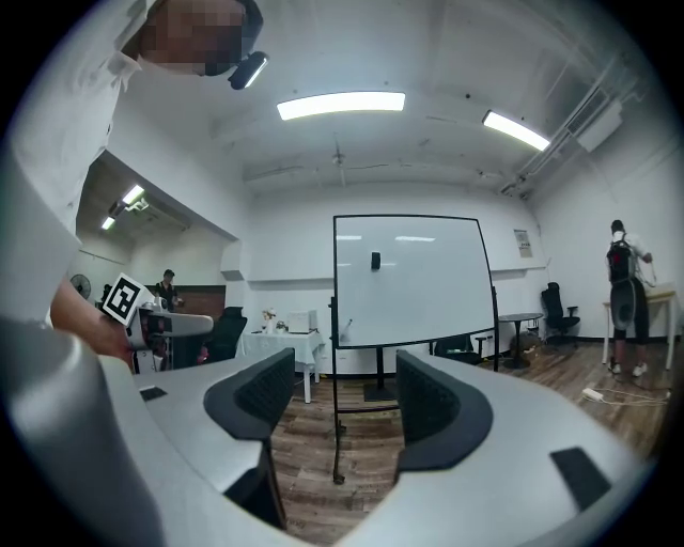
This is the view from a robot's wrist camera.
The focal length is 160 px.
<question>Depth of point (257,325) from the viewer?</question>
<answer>Looks like 229.0 cm.</answer>
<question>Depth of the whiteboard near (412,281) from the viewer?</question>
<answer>Looks like 104.3 cm.</answer>
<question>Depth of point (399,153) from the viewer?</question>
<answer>Looks like 217.2 cm.</answer>
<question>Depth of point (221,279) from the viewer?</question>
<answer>Looks like 250.5 cm.</answer>
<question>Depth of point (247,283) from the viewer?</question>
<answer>Looks like 242.9 cm.</answer>
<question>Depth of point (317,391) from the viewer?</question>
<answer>Looks like 178.0 cm.</answer>
